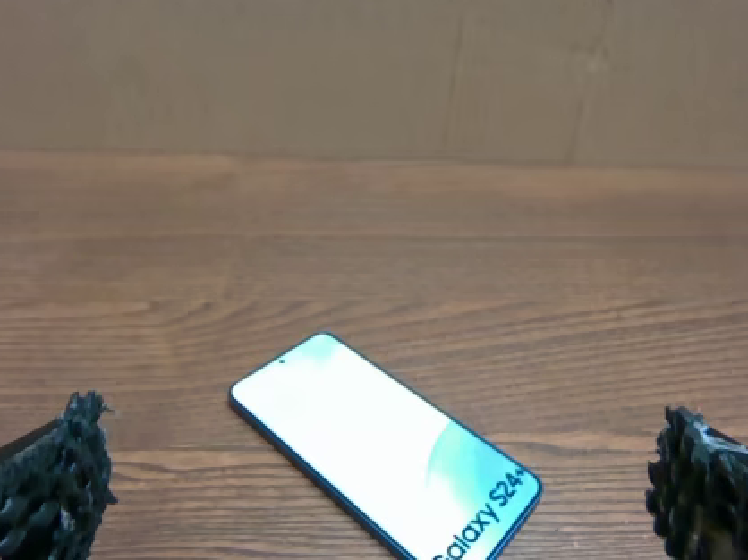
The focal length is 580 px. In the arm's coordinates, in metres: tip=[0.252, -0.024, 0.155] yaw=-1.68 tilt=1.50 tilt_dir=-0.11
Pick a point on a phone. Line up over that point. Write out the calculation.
Phone: at (442, 496)
Going straight down, the gripper lands: below the image
Error right in the image ≈ 0.040 m
Error up in the image ≈ 0.108 m
Image right, in the arm's axes = (cos(yaw), sin(yaw)) = (cos(-1.68), sin(-1.68)) = (-0.109, -0.994)
Image up, in the arm's axes = (-sin(yaw), cos(yaw)) = (0.994, -0.109)
Move = error right × image right + error up × image up = 0.040 × (-0.109, -0.994) + 0.108 × (0.994, -0.109) = (0.103, -0.052) m
Goal = tip + move = (0.252, -0.024) + (0.103, -0.052) = (0.355, -0.076) m
Distance to move = √(0.103² + (-0.052)²) = 0.115 m
Lined up to begin with (within 0.02 m)? 0.115 ≥ 0.02, so no
